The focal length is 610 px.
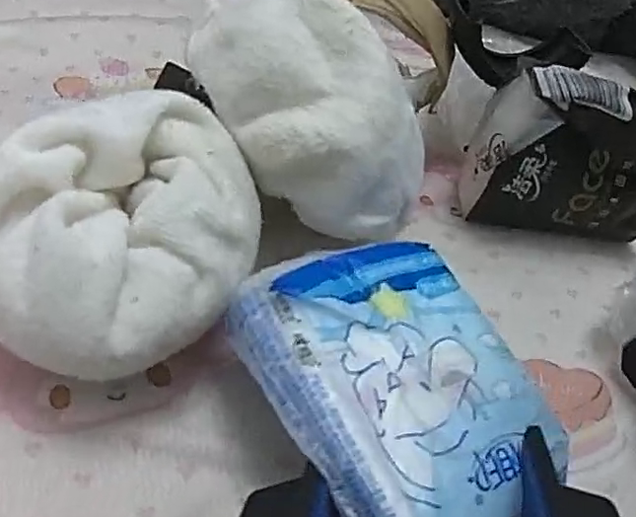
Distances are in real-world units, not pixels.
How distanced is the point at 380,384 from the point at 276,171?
2.16 inches

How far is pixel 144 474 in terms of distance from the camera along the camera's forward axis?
0.115 m

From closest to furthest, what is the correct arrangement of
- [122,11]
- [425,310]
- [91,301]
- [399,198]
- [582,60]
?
[91,301], [425,310], [399,198], [582,60], [122,11]

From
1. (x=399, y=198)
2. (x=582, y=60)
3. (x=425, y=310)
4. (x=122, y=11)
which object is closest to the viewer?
(x=425, y=310)

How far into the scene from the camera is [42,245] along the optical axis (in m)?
0.103

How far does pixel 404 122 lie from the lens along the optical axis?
0.142 meters

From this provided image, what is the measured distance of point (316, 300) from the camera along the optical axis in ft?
0.386

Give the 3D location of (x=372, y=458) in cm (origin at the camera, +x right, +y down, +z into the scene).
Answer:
(0.9, 3.4, 10.0)

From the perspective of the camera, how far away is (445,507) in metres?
0.097

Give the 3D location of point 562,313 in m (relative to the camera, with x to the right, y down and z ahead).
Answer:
(0.072, 0.016, 0.169)

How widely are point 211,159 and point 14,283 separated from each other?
4.8cm

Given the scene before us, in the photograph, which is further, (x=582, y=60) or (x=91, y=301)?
(x=582, y=60)

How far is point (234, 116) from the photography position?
0.136m

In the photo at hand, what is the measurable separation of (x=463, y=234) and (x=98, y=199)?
11.3cm

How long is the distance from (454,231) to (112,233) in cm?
11.1

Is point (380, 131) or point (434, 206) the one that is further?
point (434, 206)

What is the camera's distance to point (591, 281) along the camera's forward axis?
0.182 metres

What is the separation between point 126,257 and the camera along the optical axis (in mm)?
108

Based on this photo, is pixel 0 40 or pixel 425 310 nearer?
pixel 425 310

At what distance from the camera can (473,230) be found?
0.188 m

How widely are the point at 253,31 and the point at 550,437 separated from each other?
4.35 inches

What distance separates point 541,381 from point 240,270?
0.276ft

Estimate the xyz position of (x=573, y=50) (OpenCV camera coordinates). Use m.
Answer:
(0.086, -0.074, 0.189)
